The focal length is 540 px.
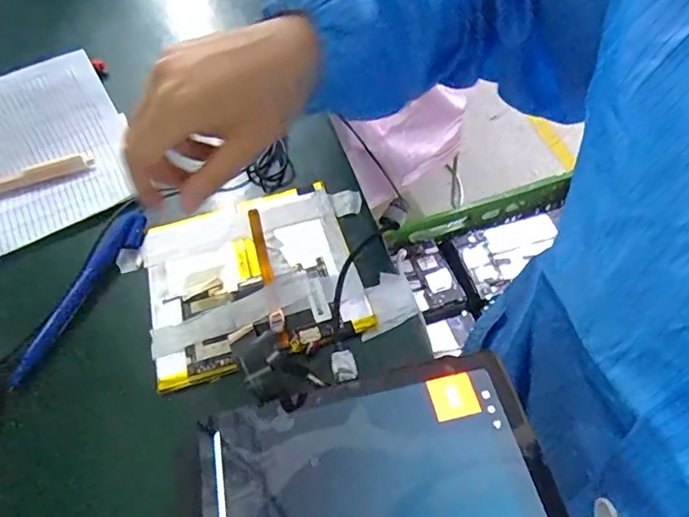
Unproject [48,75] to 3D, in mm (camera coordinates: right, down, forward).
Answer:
(-250, -155, 455)

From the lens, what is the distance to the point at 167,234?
1.206 ft

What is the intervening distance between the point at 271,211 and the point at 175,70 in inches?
5.02

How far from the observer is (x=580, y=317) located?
9.81 inches

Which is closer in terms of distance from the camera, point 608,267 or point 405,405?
point 608,267

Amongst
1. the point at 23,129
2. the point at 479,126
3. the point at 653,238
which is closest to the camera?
the point at 653,238

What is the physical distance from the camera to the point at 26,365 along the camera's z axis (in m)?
0.318

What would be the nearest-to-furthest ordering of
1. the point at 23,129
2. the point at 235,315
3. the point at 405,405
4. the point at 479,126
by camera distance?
the point at 405,405 → the point at 235,315 → the point at 23,129 → the point at 479,126

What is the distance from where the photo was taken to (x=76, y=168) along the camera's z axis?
1.374ft

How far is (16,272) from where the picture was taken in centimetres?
37.6

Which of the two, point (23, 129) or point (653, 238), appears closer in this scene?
point (653, 238)

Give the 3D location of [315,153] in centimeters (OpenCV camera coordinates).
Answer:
(-2.1, -7.7, 39.3)

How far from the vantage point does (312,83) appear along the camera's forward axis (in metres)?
0.289

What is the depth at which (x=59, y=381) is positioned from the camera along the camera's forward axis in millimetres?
324

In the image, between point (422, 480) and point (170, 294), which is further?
point (170, 294)

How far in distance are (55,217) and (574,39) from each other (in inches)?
14.62

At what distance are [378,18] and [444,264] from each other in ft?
2.338

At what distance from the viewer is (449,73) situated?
0.385 m

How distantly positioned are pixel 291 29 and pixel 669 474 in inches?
10.21

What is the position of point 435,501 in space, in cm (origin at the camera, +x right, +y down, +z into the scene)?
(4.0, 10.7, 23.7)

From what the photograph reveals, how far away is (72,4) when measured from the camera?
62.3 centimetres

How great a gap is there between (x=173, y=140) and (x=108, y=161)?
0.180m

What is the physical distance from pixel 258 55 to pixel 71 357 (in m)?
0.214
